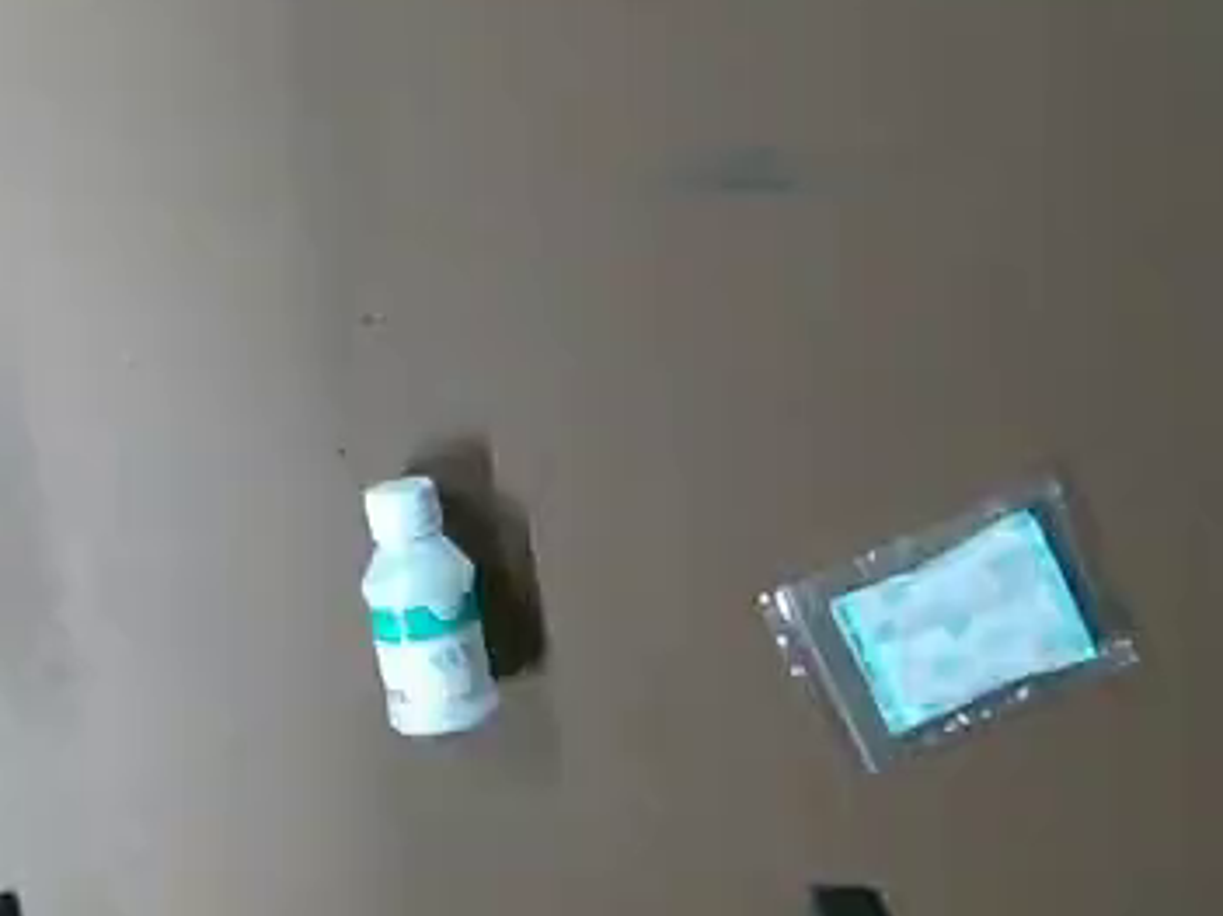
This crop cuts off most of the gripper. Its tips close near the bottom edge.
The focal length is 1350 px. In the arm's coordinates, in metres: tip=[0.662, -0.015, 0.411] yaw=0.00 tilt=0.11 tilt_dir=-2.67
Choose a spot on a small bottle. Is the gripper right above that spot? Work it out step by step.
Small bottle: at (426, 618)
Going straight down, the gripper lands at: (579, 401)
Error right in the image ≈ -0.058 m
Error up in the image ≈ -0.080 m
Image right, in the arm's axes = (cos(yaw), sin(yaw)) = (cos(0.00), sin(0.00)) = (1.000, 0.000)
Image up, in the arm's axes = (-sin(yaw), cos(yaw)) = (0.000, 1.000)
Move = error right · image right + error up · image up = -0.058 · (1.000, 0.000) + (-0.080) · (0.000, 1.000) = (-0.058, -0.080) m
Target = tip + move = (0.662, -0.015) + (-0.058, -0.080) = (0.604, -0.095) m
Distance to move = √((-0.058)² + (-0.080)²) = 0.099 m
Lined up (within 0.02 m)? 0.099 ≥ 0.02, so no
